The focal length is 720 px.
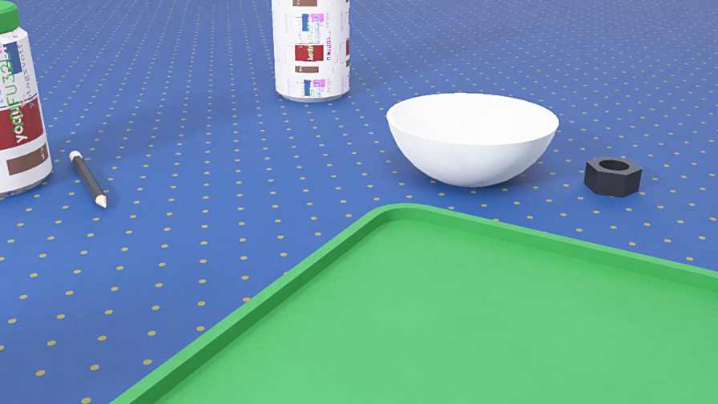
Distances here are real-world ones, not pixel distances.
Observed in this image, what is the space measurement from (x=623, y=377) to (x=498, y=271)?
0.099m

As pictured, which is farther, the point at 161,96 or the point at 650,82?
the point at 650,82

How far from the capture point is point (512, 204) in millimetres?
484

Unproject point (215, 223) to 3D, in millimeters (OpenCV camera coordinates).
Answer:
(-91, 13, 458)

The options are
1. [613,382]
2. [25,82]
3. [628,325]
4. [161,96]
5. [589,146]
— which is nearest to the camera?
[613,382]

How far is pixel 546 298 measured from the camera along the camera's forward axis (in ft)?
1.213

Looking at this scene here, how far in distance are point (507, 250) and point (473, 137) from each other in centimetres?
16.9

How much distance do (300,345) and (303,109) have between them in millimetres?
383

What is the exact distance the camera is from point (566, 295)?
0.373 metres

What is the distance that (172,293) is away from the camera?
0.380 metres

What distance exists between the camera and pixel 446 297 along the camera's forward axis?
370 millimetres

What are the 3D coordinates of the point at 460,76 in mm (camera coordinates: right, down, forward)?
(111, -138, 796)

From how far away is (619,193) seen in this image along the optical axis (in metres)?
0.493

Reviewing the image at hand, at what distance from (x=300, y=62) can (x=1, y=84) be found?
0.285 m

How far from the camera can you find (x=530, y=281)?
38.5 centimetres

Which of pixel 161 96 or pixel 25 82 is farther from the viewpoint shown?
pixel 161 96

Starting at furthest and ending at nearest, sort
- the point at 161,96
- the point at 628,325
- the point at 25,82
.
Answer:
the point at 161,96 → the point at 25,82 → the point at 628,325

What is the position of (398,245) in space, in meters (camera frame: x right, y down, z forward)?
(0.023, 0.026, 0.423)

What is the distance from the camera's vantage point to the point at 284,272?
401 mm

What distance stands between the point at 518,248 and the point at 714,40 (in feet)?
2.352

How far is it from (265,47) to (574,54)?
38.9 centimetres

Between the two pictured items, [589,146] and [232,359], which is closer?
[232,359]

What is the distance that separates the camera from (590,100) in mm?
710
